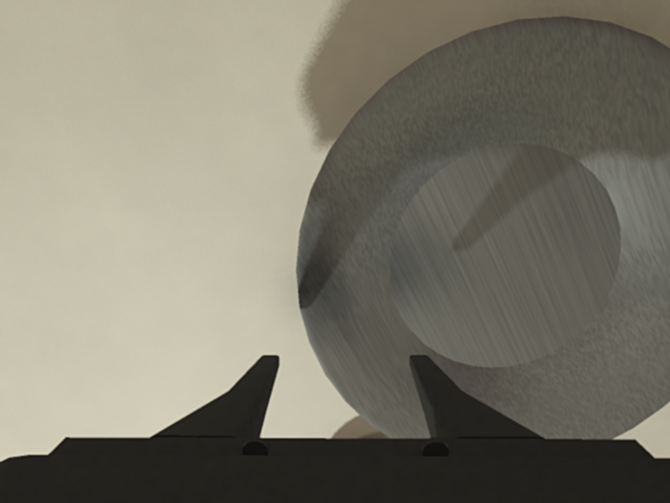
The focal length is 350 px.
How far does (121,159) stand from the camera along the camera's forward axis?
0.435 ft

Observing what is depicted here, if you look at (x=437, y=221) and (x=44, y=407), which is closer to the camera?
(x=437, y=221)

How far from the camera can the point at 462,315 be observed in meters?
0.144

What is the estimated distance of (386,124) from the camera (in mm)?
115

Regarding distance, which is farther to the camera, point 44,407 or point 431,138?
point 44,407

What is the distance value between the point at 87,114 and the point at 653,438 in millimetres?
280

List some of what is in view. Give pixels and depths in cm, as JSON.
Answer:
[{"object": "plate", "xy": [502, 232], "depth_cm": 13.6}]

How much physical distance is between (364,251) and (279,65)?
74 millimetres

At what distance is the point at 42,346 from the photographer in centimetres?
14.9

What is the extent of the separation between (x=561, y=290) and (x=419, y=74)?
10.2cm

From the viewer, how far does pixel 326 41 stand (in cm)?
12.4

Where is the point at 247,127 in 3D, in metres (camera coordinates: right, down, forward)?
(-0.033, -0.047, 0.130)

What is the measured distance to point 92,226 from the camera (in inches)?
5.44

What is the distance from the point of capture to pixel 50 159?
132 millimetres

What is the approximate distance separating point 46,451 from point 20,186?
12.1 centimetres

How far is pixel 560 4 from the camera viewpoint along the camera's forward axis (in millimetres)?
122

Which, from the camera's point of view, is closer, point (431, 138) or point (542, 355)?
point (431, 138)

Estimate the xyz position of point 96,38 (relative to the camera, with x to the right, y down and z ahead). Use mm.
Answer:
(-85, -75, 123)
